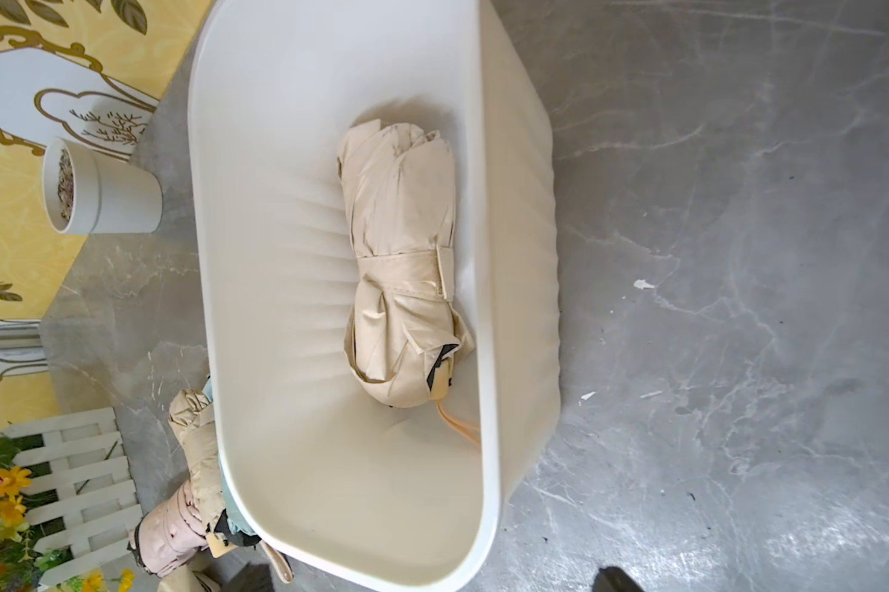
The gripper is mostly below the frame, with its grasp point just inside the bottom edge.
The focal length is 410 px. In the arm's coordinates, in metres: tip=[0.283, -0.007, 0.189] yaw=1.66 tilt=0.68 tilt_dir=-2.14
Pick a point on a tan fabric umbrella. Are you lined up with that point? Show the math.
Tan fabric umbrella: at (409, 337)
Going straight down, the gripper lands at: (500, 511)
Error right in the picture: about -0.093 m
Error up in the picture: about 0.050 m
Picture right, in the arm's axes = (cos(yaw), sin(yaw)) = (cos(1.66), sin(1.66)) = (-0.089, 0.996)
Picture up, in the arm's axes = (-sin(yaw), cos(yaw)) = (-0.996, -0.089)
Move = error right * picture right + error up * picture up = -0.093 * (-0.089, 0.996) + 0.050 * (-0.996, -0.089) = (-0.042, -0.097) m
Goal = tip + move = (0.283, -0.007) + (-0.042, -0.097) = (0.241, -0.104) m
Distance to move = sqrt((-0.042)^2 + (-0.097)^2) = 0.106 m
Lined up (within 0.02 m)? 0.106 >= 0.02, so no
